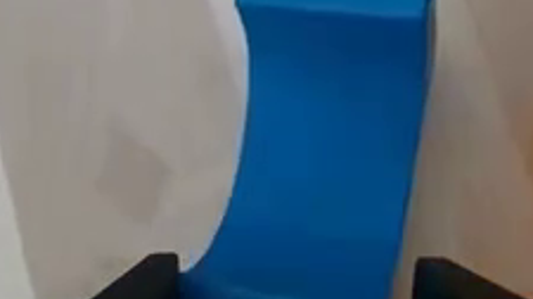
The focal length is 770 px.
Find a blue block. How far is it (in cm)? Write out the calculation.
Pixel: (292, 281)
Opposite edges: (241, 145), (411, 177)
Size in pixels = sqrt((411 - 241)^2 + (177 - 145)^2) = 173 px
Physical size ≈ 2.5 cm
Depth = focal length * physical size / size in pixels = 770 * 2.5 / 173 = 11.1 cm
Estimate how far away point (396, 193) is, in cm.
11.1
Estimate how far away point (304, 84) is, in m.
0.12
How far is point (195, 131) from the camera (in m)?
0.14
